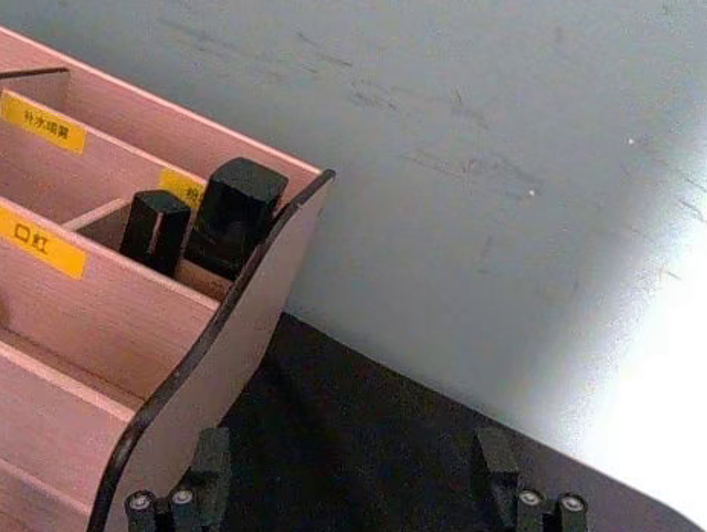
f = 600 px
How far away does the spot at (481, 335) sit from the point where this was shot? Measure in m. approx. 0.429 meters
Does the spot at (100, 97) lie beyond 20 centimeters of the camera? yes
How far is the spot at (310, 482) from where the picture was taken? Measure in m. approx. 0.315 meters
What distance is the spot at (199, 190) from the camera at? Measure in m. approx. 0.284 meters
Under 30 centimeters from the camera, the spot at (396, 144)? no
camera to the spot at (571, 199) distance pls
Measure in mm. approx. 381 millimeters
